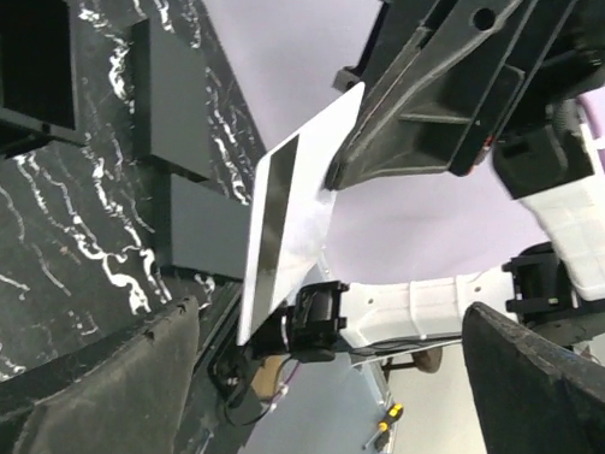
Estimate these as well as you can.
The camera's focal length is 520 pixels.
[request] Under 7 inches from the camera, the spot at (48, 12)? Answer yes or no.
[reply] No
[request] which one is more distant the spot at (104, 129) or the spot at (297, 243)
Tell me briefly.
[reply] The spot at (104, 129) is the more distant one.
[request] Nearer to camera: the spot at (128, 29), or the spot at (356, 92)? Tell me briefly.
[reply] That would be the spot at (356, 92).
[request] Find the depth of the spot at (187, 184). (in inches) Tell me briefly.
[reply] Maybe 23.1 inches.
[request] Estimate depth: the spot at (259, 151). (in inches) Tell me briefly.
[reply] About 32.0 inches.
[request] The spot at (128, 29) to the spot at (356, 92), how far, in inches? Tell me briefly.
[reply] Straight line: 19.4 inches.
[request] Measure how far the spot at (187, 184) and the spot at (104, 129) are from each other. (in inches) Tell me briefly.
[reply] The distance is about 4.1 inches.
